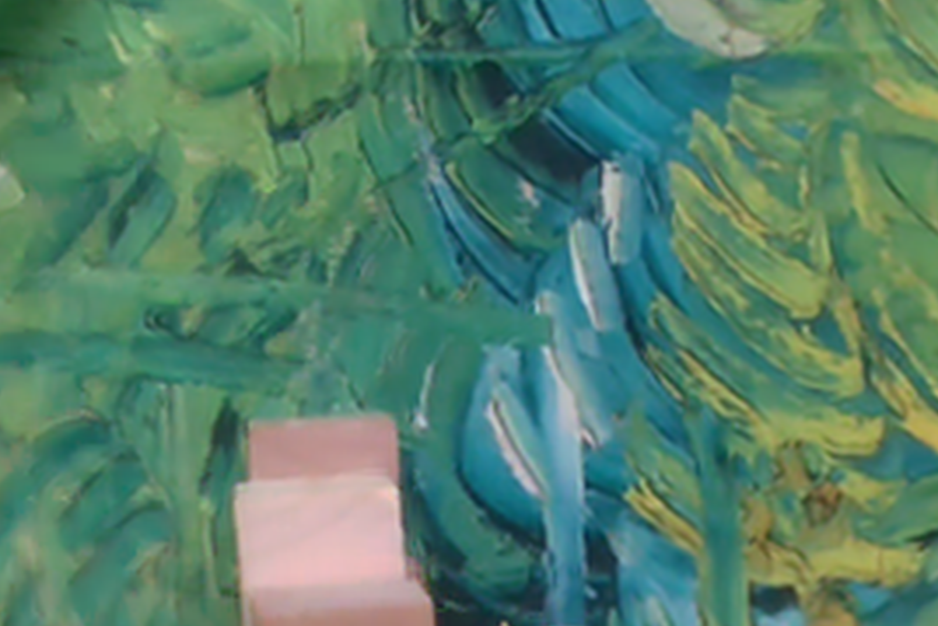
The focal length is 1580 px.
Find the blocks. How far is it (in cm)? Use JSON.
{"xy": [334, 557], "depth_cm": 28.4}
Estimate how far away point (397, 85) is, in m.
0.353
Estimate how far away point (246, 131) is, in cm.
35.1
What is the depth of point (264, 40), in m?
0.351
